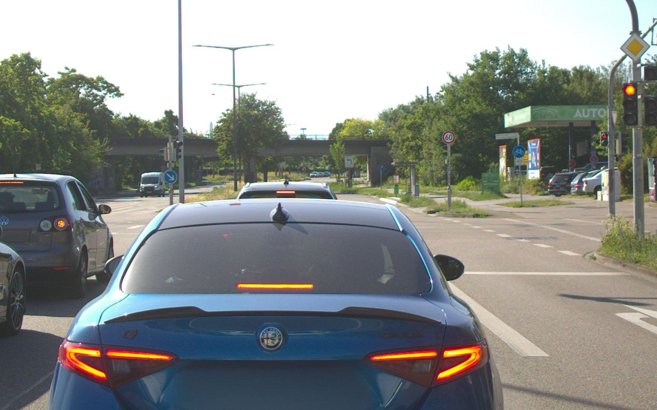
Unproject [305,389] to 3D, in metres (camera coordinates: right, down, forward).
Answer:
(-0.08, 0.65, 4.60)

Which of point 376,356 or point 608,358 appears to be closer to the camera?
point 376,356

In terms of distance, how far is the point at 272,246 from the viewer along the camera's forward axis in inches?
188

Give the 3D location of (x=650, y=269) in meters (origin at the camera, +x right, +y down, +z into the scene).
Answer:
(5.27, 1.05, 21.22)

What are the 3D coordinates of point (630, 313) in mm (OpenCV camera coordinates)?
(3565, 1269, 15285)

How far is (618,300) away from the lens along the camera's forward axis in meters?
16.8

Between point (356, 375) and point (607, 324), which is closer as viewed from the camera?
point (356, 375)

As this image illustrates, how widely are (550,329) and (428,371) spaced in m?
8.91

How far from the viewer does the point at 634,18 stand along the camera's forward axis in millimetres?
24458

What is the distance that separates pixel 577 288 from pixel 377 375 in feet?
47.5

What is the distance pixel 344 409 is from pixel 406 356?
0.95ft

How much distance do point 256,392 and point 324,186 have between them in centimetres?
1146

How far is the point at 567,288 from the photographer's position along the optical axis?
18603mm

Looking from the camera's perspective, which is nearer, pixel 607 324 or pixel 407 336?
pixel 407 336

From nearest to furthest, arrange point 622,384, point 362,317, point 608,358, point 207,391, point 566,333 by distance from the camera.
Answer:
1. point 207,391
2. point 362,317
3. point 622,384
4. point 608,358
5. point 566,333

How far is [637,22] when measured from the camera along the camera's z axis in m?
24.6

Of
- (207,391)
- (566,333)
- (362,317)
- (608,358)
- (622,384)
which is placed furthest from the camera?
(566,333)

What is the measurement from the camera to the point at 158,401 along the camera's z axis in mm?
4593

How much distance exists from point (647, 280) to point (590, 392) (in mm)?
10989

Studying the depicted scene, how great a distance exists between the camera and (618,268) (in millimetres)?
22352

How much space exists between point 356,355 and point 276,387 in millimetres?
304

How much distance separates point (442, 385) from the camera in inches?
182

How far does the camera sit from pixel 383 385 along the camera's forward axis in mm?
4648
